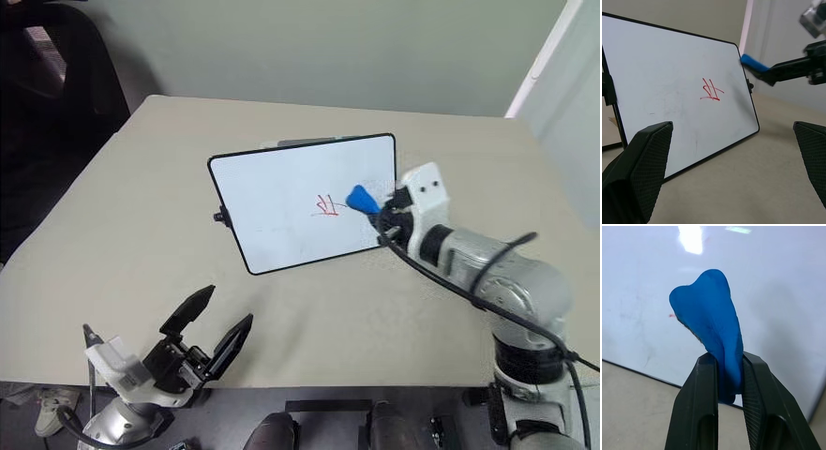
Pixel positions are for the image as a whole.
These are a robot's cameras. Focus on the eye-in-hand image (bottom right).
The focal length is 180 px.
Q1. Estimate the distance between the camera and the blue eraser at pixel <708, 319>. A rough figure will do. Answer in a sentence.
A1. The distance between the lens and the blue eraser at pixel <708, 319> is 0.10 m.

Q2. Distance from the point at <743, 372> to the blue eraser at pixel <708, 319>? A rough figure will do. Answer in a sentence.
A2. As the crow flies, the blue eraser at pixel <708, 319> to the point at <743, 372> is 0.03 m.

Q3. Which has the larger distance to the camera, the point at <628, 296> or the point at <748, 370>? Answer in a sentence.
A3. In terms of distance to the camera, between the point at <628, 296> and the point at <748, 370> the larger belongs to the point at <628, 296>.

Q4. How far back from the point at <716, 283> is the point at <646, 341> along the optical axis? A rough figure will do. Answer in a sentence.
A4. Taking the point at <716, 283> as the reference, the point at <646, 341> is farther away by 0.12 m.

